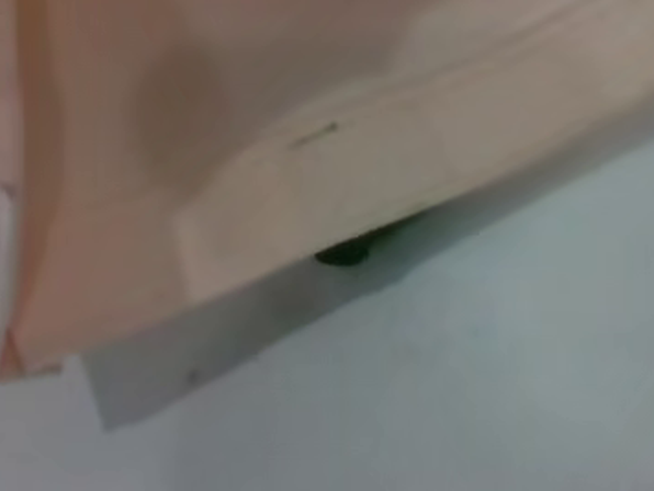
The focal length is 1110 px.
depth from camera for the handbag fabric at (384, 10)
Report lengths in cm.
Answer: roughly 31.3 centimetres
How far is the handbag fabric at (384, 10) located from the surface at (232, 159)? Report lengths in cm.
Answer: roughly 6.1 centimetres
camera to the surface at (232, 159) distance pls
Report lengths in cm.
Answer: roughly 30.3 centimetres
